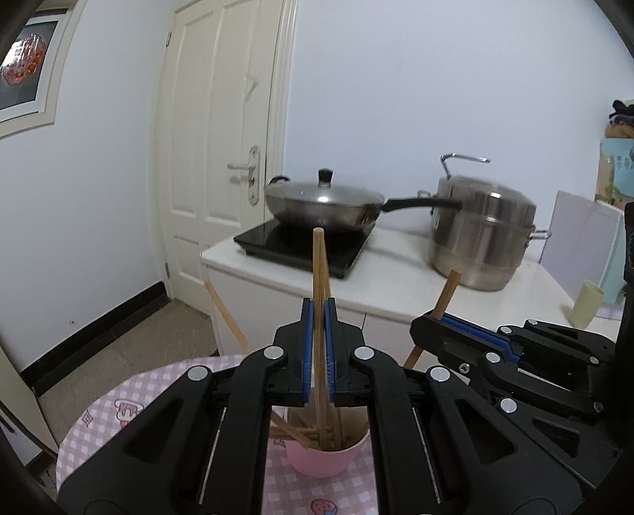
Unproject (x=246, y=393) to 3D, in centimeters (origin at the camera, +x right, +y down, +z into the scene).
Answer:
(-2.0, 4.2, 5.7)

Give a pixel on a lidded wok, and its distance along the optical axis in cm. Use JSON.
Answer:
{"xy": [323, 204], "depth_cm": 50.4}

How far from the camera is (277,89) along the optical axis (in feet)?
2.645

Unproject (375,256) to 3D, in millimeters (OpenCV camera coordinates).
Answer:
(144, 32, 620)

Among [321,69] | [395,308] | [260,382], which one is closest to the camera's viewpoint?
[260,382]

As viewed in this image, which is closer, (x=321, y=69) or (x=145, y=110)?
(x=321, y=69)

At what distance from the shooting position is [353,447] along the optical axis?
0.146 metres

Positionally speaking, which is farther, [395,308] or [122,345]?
[122,345]

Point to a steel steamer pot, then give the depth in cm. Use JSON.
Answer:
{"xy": [482, 242], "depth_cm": 43.7}

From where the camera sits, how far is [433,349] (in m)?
0.102

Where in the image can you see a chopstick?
[318, 273]

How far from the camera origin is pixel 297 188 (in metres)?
0.628

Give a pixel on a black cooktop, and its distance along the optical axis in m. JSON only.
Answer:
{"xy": [270, 244], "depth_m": 0.537}

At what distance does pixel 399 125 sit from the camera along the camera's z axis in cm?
72.5

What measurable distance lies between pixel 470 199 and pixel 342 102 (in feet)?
1.874

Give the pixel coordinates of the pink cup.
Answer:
(326, 462)

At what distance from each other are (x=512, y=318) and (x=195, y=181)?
4.412 ft

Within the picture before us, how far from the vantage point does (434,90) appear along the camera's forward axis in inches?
25.10

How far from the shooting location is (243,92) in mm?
864

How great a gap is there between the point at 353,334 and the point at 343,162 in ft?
2.674

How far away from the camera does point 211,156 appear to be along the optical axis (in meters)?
1.025

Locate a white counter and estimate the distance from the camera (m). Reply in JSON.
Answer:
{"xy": [396, 254], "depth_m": 0.645}

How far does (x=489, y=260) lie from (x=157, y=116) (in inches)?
65.99
